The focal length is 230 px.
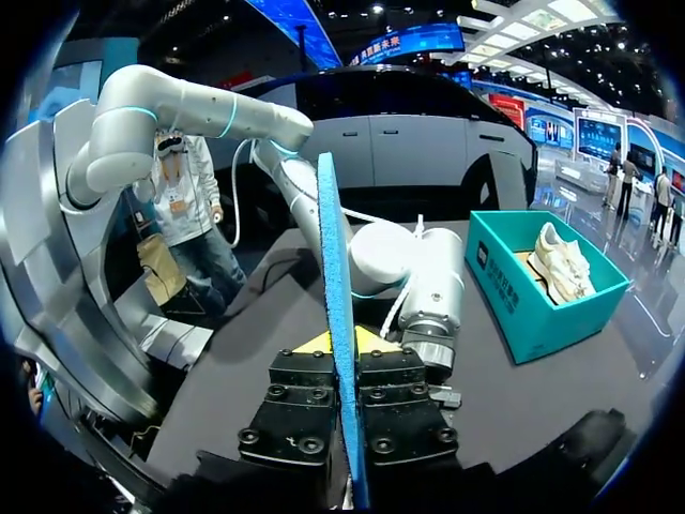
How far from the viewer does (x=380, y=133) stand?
2151 mm

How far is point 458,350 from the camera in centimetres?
33.9

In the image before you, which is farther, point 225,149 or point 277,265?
point 225,149

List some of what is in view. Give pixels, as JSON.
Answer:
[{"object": "insole", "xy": [333, 258]}]

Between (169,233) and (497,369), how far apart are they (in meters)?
1.56

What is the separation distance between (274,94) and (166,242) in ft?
6.63

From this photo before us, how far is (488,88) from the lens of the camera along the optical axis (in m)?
3.90

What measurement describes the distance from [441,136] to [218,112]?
233.7 cm

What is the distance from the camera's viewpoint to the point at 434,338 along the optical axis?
22.7 centimetres

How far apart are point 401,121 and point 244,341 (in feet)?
7.73

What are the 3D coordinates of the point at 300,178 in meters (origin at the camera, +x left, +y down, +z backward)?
(0.101, -0.147, -0.465)

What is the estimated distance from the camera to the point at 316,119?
86.69 inches

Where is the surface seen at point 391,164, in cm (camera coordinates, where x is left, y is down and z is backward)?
(-47.2, -89.0, -230.6)

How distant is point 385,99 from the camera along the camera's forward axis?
204.9cm

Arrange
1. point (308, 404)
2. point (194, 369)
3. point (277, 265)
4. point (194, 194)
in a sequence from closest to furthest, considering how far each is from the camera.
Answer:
point (308, 404)
point (194, 369)
point (277, 265)
point (194, 194)

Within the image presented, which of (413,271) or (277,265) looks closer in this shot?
(413,271)

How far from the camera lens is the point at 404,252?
343 millimetres

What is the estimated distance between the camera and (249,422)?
0.25 meters
